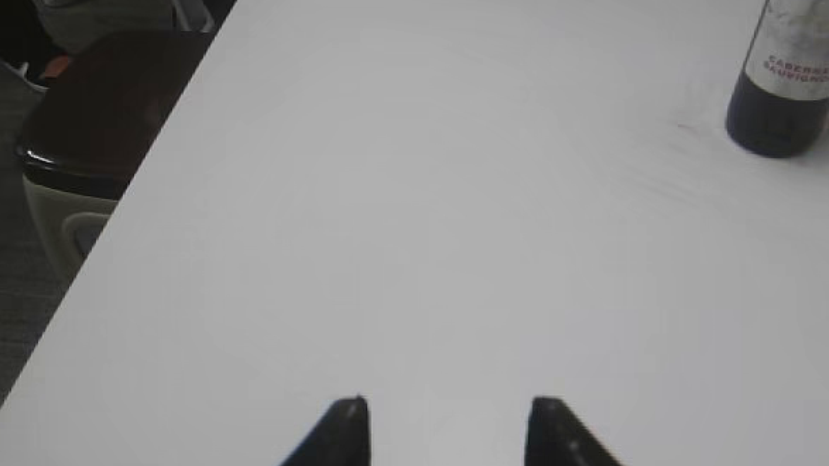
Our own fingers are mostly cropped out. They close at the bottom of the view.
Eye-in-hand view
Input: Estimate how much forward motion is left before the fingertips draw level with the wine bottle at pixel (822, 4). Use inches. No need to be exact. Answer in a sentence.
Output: For the fingertips to be even with the wine bottle at pixel (822, 4), the arm must advance 12 in.
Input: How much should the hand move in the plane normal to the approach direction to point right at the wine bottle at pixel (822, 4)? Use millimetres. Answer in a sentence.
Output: Aligning the claw with the wine bottle at pixel (822, 4) in the tool frame takes 202 mm to the right and 73 mm up.
